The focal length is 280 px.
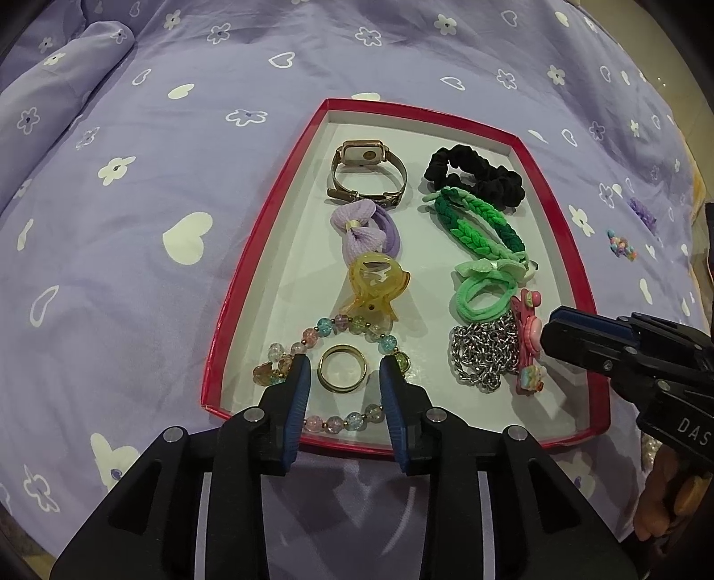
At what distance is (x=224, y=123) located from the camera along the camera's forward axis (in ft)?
0.698

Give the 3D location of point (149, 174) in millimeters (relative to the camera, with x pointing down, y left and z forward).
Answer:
(-103, 168, 177)

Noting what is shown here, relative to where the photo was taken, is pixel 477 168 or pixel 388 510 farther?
pixel 477 168

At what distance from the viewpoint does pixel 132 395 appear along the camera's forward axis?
10.3 cm

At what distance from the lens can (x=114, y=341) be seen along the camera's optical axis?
0.375 feet

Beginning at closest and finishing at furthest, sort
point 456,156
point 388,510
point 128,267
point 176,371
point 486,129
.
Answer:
point 388,510 → point 176,371 → point 128,267 → point 456,156 → point 486,129

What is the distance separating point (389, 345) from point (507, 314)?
0.242ft

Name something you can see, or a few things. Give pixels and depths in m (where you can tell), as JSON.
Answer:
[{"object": "gold ring", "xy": [342, 369]}, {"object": "red-rimmed tray", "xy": [250, 285], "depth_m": 0.138}, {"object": "lilac bedspread", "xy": [133, 249], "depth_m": 0.145}, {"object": "silver chain", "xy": [482, 357]}, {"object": "black scrunchie", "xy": [472, 174], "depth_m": 0.196}, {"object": "watch", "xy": [366, 174], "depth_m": 0.204}]

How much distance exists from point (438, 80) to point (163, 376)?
0.437 metres

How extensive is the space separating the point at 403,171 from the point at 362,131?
83mm

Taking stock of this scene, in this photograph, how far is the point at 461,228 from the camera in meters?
0.170

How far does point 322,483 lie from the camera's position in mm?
97

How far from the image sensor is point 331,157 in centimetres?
21.2

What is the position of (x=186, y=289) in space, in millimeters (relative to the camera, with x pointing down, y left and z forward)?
(-2, 90, 140)

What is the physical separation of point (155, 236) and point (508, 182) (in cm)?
26.6

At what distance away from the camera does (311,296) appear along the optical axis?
149 mm

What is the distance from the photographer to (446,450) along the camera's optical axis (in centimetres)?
6.1

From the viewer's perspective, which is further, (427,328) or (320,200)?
(320,200)
